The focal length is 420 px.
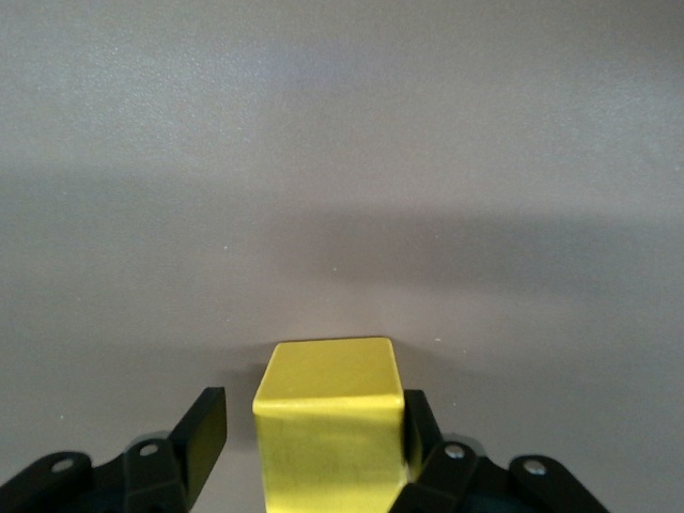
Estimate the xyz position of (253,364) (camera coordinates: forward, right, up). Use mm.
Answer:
(182, -40, -47)

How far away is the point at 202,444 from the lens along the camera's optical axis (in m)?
0.132

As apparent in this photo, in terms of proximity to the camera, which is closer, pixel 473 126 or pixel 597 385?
pixel 473 126

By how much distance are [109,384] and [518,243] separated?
0.189 meters

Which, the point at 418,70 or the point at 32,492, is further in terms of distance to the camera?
the point at 418,70

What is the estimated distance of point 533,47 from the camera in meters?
0.151

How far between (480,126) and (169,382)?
0.171m

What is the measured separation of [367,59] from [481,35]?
0.140ft

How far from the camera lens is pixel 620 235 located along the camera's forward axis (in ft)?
0.544

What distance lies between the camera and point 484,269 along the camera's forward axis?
170mm

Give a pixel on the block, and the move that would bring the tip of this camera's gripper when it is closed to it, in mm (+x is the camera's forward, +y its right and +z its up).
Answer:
(328, 417), offset (-30, 6, 8)

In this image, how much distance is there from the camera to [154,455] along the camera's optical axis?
0.109 metres

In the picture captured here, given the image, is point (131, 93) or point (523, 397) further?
point (523, 397)

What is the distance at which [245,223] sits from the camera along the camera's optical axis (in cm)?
16.8

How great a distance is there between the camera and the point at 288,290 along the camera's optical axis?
0.174 metres

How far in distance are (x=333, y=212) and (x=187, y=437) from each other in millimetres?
94

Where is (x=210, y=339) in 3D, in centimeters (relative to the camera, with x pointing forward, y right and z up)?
(18.0, -5.9, -3.5)

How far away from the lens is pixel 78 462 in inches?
4.14
